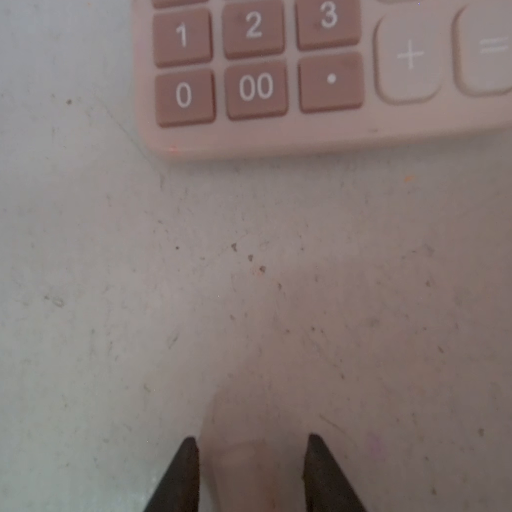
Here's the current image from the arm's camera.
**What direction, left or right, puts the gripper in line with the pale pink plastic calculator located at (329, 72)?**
Right.

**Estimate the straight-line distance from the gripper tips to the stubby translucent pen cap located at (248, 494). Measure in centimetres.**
That's about 1.4 cm.

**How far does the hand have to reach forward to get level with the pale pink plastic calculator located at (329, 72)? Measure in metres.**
It's 0.046 m.

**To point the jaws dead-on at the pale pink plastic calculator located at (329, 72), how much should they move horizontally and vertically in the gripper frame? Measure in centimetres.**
Shift 2.6 cm right and 9.1 cm up.

